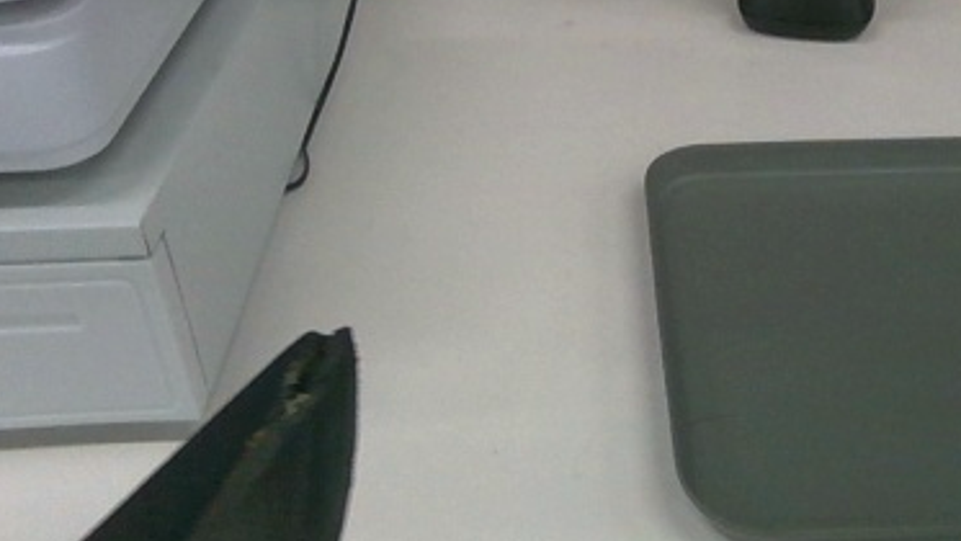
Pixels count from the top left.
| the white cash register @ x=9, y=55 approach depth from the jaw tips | 222 millimeters |
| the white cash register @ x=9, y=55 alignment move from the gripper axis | 202 millimeters to the left / 79 millimeters down |
